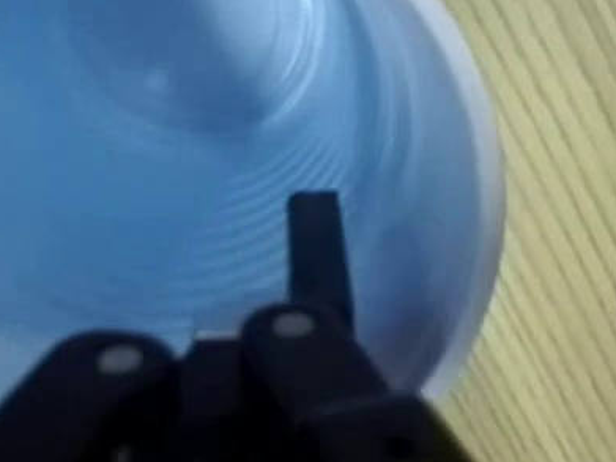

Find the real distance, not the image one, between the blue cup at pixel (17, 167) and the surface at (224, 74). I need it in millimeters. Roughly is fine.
62
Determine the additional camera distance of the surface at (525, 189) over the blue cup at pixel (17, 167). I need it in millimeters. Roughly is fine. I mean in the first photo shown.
64
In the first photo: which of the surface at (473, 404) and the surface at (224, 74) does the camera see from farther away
surface at (473, 404)
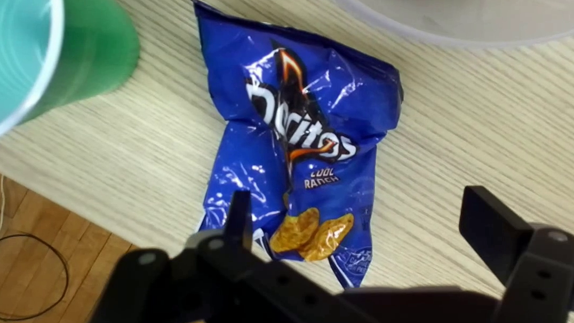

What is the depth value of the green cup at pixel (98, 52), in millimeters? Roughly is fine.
161
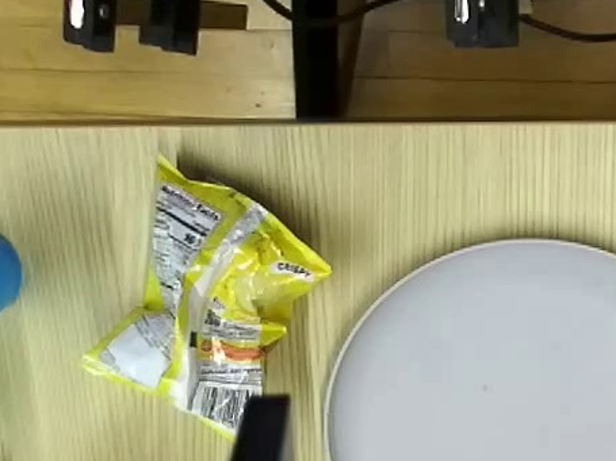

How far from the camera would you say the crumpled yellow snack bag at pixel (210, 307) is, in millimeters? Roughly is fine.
606
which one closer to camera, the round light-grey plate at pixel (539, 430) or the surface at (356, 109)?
round light-grey plate at pixel (539, 430)
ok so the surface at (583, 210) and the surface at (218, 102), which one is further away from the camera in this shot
surface at (218, 102)
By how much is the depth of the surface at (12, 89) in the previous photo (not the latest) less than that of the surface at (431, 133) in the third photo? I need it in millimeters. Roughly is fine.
409
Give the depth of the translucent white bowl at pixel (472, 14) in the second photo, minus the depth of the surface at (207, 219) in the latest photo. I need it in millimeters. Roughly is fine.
-382
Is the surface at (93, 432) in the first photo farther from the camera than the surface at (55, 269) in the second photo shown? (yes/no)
no
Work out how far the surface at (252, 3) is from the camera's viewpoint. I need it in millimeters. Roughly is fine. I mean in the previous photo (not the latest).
226
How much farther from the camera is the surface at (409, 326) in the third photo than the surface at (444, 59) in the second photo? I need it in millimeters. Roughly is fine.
382
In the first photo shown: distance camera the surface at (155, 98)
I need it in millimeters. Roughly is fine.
247
